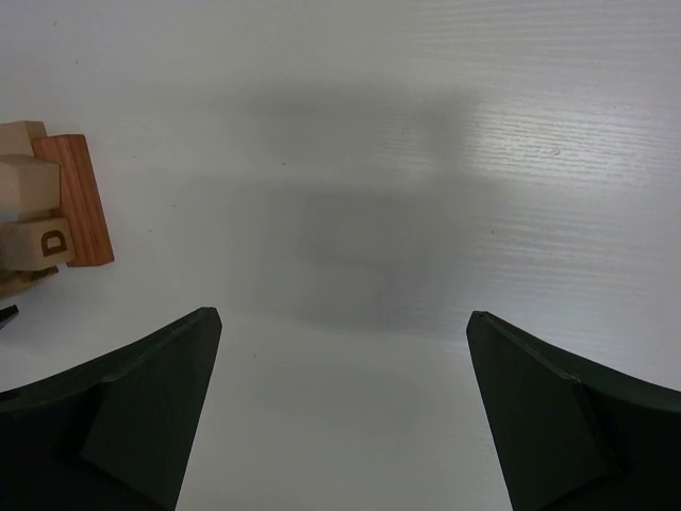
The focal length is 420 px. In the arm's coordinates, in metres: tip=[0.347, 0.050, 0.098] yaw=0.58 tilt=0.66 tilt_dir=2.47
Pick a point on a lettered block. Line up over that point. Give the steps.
Lettered block: at (34, 245)
Going straight down, the gripper lands at: (385, 254)
Gap right in the picture ≈ -0.214 m
Gap up in the picture ≈ 0.004 m
Picture right, in the arm's axes = (cos(yaw), sin(yaw)) = (cos(0.58), sin(0.58)) = (0.836, 0.548)
Picture up, in the arm's axes = (-sin(yaw), cos(yaw)) = (-0.548, 0.836)
Move = gap right * picture right + gap up * picture up = -0.214 * (0.836, 0.548) + 0.004 * (-0.548, 0.836) = (-0.181, -0.114) m
Goal = tip + move = (0.347, 0.050) + (-0.181, -0.114) = (0.166, -0.064) m
Length of the move = sqrt((-0.181)^2 + (-0.114)^2) = 0.214 m
Lined up already (within 0.02 m)? 0.214 >= 0.02, so no
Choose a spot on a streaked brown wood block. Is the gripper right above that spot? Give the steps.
Streaked brown wood block: at (65, 149)
Going straight down, the gripper lands at: (385, 254)
Gap right in the picture ≈ -0.209 m
Gap up in the picture ≈ 0.063 m
Picture right, in the arm's axes = (cos(yaw), sin(yaw)) = (cos(0.58), sin(0.58)) = (0.836, 0.548)
Picture up, in the arm's axes = (-sin(yaw), cos(yaw)) = (-0.548, 0.836)
Move = gap right * picture right + gap up * picture up = -0.209 * (0.836, 0.548) + 0.063 * (-0.548, 0.836) = (-0.209, -0.062) m
Goal = tip + move = (0.347, 0.050) + (-0.209, -0.062) = (0.138, -0.012) m
Length of the move = sqrt((-0.209)^2 + (-0.062)^2) = 0.218 m
Lined up (within 0.02 m)? 0.218 >= 0.02, so no
